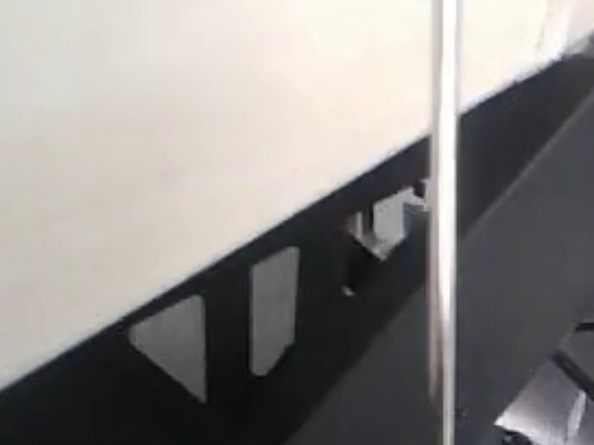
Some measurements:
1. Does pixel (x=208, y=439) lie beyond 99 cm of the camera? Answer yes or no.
no
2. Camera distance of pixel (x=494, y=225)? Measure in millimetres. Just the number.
368
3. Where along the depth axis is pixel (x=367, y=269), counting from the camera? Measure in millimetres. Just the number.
395
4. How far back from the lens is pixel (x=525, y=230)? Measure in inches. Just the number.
14.9
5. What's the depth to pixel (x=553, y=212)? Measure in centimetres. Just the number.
38.5
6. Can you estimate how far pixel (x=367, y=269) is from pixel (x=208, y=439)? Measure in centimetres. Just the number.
9.3
